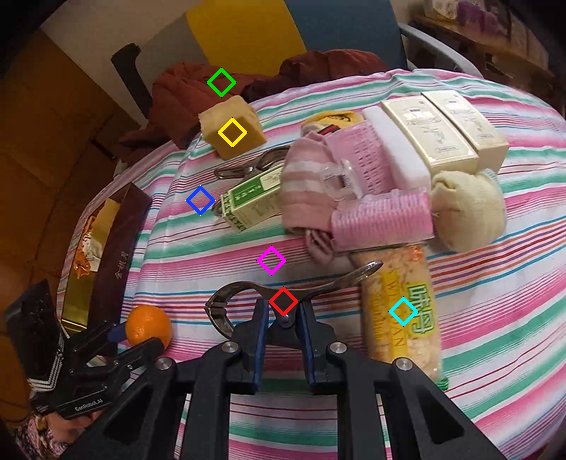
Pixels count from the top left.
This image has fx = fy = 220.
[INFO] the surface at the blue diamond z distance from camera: 262 mm
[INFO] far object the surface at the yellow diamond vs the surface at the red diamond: the surface at the yellow diamond
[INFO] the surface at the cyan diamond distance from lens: 116 mm
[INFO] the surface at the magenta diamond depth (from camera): 190 mm
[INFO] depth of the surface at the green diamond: 362 mm
